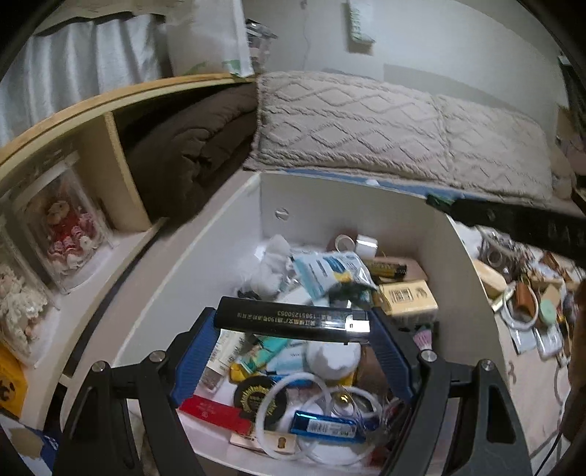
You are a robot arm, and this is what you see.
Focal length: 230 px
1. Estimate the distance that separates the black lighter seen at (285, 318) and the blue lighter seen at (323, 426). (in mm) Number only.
130
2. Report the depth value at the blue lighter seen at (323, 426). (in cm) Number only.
15.0
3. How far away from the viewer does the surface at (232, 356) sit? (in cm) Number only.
19.8
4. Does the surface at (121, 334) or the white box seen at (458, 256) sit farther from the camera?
surface at (121, 334)
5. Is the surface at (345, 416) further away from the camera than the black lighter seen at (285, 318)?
yes
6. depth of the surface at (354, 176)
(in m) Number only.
0.597
